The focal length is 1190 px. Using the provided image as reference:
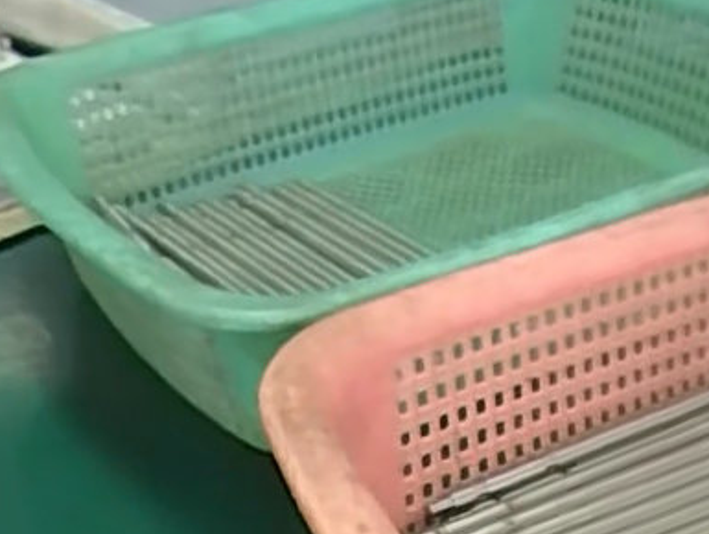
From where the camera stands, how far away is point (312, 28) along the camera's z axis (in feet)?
1.647

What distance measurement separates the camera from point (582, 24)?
0.532m

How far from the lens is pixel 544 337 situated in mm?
319

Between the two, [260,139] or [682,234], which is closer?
[682,234]

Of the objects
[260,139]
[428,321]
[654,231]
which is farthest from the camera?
[260,139]

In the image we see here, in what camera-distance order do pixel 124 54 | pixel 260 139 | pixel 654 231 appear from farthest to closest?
pixel 260 139, pixel 124 54, pixel 654 231

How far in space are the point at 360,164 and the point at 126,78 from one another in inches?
4.40

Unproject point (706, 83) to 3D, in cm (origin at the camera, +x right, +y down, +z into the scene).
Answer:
(14.7, -7.6, 49.4)

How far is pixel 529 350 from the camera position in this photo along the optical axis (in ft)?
1.041

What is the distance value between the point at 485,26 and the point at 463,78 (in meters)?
0.025

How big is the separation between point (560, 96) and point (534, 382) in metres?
0.258

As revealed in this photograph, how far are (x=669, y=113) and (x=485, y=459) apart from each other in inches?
9.95

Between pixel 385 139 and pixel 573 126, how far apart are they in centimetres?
8.6

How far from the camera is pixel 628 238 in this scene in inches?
13.02

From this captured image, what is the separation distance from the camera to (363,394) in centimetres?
28.5

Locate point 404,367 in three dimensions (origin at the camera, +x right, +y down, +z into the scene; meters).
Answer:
(0.012, 0.025, 0.297)

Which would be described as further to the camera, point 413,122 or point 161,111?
point 413,122

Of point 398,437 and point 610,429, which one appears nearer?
point 398,437

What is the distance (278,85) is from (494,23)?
0.108 meters

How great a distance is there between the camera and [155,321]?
354mm

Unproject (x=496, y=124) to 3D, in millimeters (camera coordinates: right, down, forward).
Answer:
(67, -67, 557)

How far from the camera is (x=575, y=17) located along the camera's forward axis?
53.1 centimetres

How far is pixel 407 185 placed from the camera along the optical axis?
52.4 cm
